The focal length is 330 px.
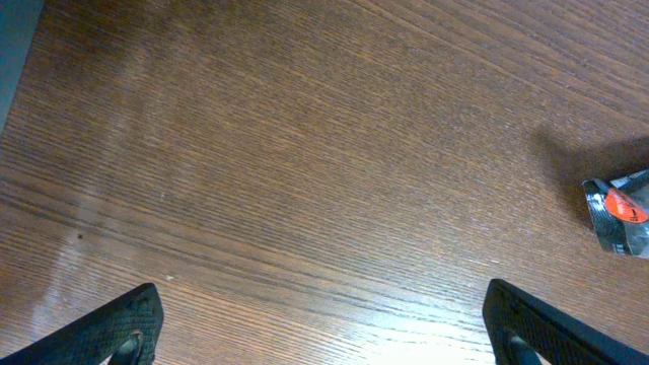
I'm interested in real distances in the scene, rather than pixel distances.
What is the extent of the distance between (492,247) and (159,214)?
0.193m

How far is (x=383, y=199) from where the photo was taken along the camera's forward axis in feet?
0.618

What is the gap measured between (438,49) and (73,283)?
0.240 m

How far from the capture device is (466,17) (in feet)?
0.590

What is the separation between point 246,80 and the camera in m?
0.175

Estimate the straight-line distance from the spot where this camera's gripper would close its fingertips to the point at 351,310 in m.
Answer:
0.109

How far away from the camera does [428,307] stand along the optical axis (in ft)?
0.650

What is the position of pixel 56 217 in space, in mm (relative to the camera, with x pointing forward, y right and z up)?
(176, -145, -19)

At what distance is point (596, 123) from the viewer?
0.633 ft

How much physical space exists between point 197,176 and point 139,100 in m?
0.049

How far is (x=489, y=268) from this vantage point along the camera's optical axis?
19.8 centimetres

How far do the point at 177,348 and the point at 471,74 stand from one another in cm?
22.9

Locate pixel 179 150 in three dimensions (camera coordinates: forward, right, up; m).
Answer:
(0.177, -0.078, 0.018)

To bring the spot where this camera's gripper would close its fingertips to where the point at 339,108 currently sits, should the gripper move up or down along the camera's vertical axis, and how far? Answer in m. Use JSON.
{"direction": "up", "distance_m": 0.074}

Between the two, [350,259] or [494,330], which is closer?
[494,330]

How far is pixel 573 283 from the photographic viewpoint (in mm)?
204

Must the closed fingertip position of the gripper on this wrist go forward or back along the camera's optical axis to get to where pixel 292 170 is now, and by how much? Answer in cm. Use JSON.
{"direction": "forward", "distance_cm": 8.7}

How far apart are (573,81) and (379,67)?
0.376ft

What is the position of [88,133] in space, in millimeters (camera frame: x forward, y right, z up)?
(172, -125, 26)

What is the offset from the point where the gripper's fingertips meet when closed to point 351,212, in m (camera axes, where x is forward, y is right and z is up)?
(0.092, 0.016, 0.017)

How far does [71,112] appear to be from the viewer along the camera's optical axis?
0.171 meters

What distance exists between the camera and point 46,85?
16.8cm

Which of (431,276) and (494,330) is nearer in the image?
(494,330)

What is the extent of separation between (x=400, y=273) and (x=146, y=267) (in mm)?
144
